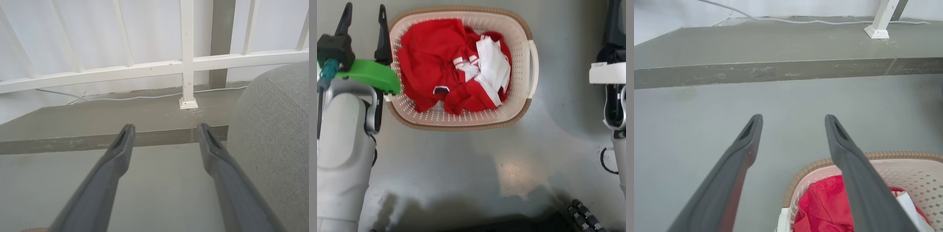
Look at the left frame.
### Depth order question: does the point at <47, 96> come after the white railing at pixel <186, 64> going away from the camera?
Yes.

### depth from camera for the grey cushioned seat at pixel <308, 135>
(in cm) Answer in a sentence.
In camera coordinates, the grey cushioned seat at pixel <308, 135> has a depth of 16 cm.

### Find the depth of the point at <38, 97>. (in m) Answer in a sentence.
The camera is separated from the point at <38, 97> by 0.80 m.

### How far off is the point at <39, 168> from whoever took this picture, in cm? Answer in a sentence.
The point at <39, 168> lies at roughly 59 cm from the camera.

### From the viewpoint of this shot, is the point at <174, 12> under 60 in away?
Yes.

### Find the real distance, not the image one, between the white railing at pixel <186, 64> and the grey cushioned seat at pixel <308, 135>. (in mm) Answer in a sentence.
The distance separating the white railing at pixel <186, 64> and the grey cushioned seat at pixel <308, 135> is roughly 437 mm.

